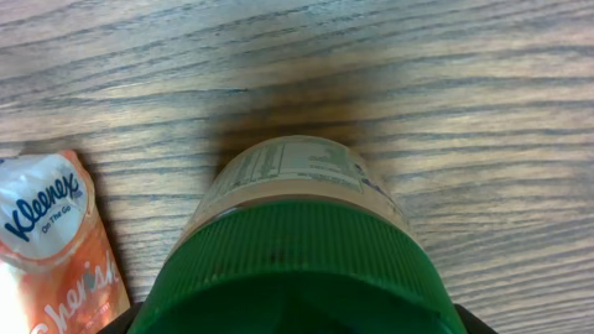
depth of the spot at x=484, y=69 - 131 millimetres
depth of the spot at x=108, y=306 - 139 millimetres
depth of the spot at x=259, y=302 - 58 millimetres
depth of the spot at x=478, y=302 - 157 millimetres
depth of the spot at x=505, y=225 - 147 millimetres
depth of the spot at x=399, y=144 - 139 millimetres
